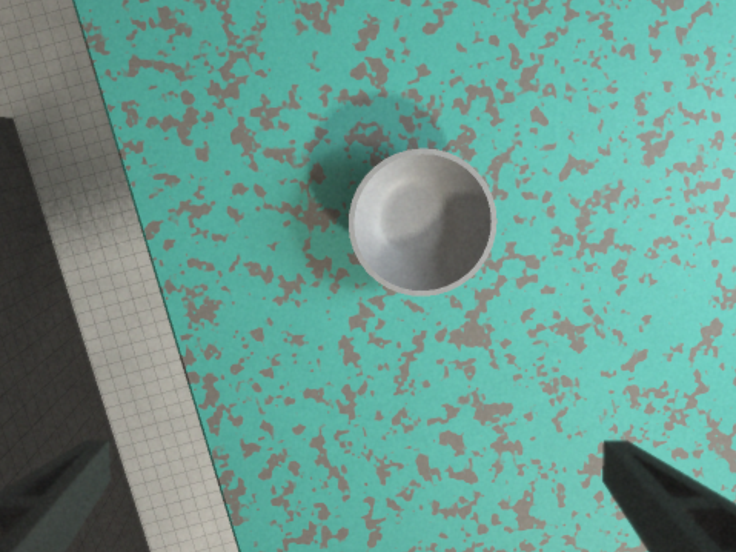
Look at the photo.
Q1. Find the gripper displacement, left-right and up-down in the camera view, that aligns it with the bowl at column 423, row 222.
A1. The lateral and vertical move bringing the gripper in line with the bowl at column 423, row 222 is 1.5 inches right and 0.4 inches up.

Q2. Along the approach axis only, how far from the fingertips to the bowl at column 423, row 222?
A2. Looking down the gripper's axis, the fingertips are behind the bowl at column 423, row 222 by 10.1 inches.

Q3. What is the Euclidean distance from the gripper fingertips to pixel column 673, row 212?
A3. The Euclidean distance from the gripper fingertips to pixel column 673, row 212 is 12.8 inches.

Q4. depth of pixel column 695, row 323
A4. The distance between the lens and pixel column 695, row 323 is 15.8 inches.

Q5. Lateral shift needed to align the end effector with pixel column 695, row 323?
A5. Seen from the wrist camera, pixel column 695, row 323 is offset from the fingertips by 7.9 inches right.

